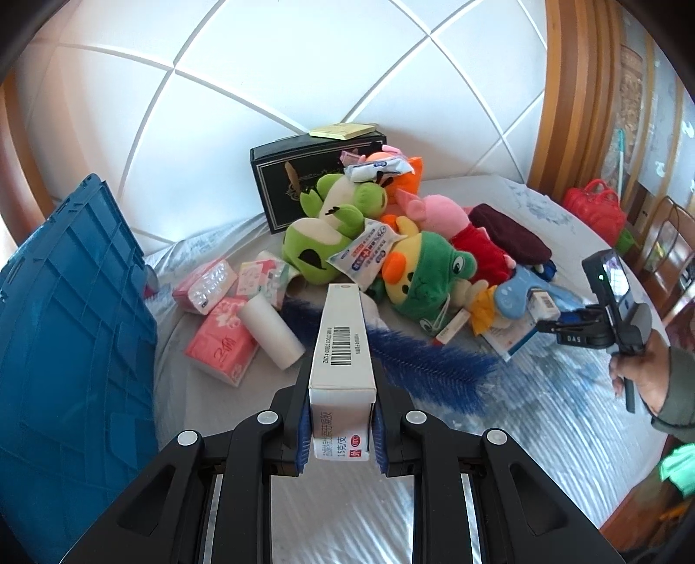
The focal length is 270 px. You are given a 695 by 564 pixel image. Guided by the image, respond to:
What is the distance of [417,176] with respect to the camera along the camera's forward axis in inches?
17.94

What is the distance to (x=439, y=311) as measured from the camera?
0.358 meters

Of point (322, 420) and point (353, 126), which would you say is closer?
point (322, 420)

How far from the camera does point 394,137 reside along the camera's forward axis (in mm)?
616

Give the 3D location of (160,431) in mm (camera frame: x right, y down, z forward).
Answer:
(-279, 207, 303)

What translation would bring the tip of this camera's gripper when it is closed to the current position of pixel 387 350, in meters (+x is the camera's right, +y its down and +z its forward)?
(0.051, 0.026, 0.168)

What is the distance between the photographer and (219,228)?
2.109 feet

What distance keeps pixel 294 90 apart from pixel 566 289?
720 mm

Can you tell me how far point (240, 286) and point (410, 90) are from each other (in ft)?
2.037

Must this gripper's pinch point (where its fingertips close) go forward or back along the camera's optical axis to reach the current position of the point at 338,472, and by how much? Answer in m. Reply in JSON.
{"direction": "forward", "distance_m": 0.141}

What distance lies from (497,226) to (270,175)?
453mm

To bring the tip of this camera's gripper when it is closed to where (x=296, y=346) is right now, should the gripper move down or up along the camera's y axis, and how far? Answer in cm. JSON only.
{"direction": "down", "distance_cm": 3.1}

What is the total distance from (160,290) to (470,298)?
24.28 inches

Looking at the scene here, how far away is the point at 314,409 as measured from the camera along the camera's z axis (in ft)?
0.295

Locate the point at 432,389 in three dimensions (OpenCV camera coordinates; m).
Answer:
(0.094, 0.098, 0.259)

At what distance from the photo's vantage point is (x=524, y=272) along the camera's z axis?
382 mm

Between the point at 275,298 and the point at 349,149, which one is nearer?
the point at 275,298

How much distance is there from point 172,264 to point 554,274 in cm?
85.5

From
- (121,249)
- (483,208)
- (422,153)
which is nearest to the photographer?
(121,249)

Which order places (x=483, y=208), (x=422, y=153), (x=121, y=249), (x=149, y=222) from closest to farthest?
(x=121, y=249), (x=483, y=208), (x=149, y=222), (x=422, y=153)

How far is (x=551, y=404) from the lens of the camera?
0.923 ft

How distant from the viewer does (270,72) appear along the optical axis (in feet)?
1.364

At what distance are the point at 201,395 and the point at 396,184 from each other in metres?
0.479

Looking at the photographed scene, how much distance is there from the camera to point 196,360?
333 millimetres

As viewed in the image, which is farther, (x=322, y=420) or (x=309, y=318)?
(x=309, y=318)

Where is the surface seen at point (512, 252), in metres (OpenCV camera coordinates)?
(0.297, -0.078, 0.399)

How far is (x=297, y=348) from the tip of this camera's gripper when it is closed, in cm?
22.8
